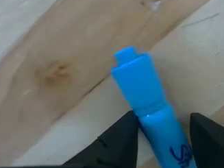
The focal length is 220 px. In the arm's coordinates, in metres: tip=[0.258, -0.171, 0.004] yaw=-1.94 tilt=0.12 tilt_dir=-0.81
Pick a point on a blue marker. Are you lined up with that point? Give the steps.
Blue marker: pixel (147, 94)
Where the gripper would land: (166, 121)
Offset right in the picture ≈ -0.010 m
Offset up in the picture ≈ 0.017 m
Picture right, in the arm's axes = (cos(yaw), sin(yaw)) = (cos(-1.94), sin(-1.94)) = (-0.361, -0.933)
Picture up, in the arm's axes = (-sin(yaw), cos(yaw)) = (0.933, -0.361)
Move = offset right · picture right + offset up · picture up = -0.010 · (-0.361, -0.933) + 0.017 · (0.933, -0.361) = (0.019, 0.003) m
Goal = tip + move = (0.258, -0.171) + (0.019, 0.003) = (0.277, -0.168) m
Length of the move = √(0.019² + 0.003²) = 0.019 m
Lined up (within 0.02 m)? 0.019 < 0.02, so yes
